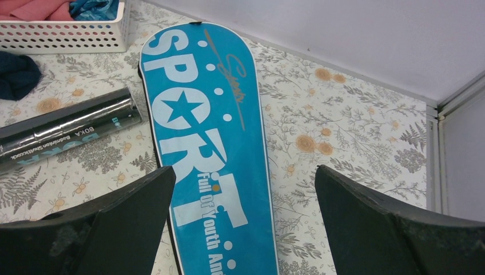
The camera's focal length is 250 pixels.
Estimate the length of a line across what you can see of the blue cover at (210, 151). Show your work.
Physical size ~ 18.3 cm
Endpoints: (159, 159), (265, 144)
Size in pixels = sqrt((265 - 159)**2 + (159 - 144)**2) = 107 px
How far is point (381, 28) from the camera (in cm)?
51.8
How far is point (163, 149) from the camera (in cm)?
40.4
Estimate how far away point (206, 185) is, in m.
0.39
